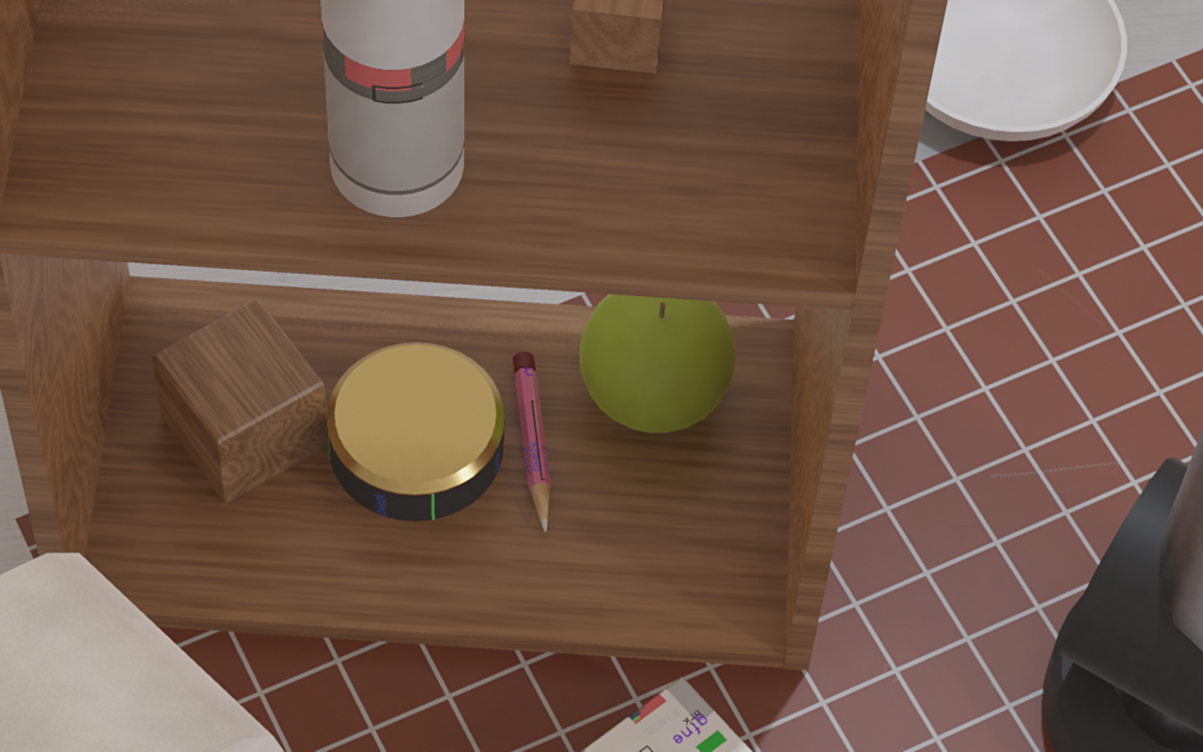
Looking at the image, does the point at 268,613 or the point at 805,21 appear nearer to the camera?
the point at 805,21

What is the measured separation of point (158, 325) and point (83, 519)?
12.7cm

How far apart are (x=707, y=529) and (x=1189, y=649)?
0.852 ft

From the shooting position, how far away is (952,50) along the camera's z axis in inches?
66.99

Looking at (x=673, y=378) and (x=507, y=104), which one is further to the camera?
(x=673, y=378)

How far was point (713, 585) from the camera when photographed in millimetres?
1515

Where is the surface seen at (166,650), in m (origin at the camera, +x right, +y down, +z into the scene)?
(-0.147, 0.093, 1.076)

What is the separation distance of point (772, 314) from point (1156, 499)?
0.284 metres

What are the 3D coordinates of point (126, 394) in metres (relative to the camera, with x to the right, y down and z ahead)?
(-0.233, 0.009, 1.558)

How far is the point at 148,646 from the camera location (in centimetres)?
106.9

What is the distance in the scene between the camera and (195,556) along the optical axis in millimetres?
1512

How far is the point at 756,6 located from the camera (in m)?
1.307

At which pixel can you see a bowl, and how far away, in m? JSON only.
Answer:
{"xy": [1025, 65], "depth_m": 1.698}

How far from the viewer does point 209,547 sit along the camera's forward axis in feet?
4.971

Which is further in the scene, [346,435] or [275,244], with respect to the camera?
[346,435]

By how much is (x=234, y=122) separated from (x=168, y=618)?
1.056 ft

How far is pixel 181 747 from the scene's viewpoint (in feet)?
3.406

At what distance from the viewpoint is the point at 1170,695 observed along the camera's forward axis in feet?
4.569
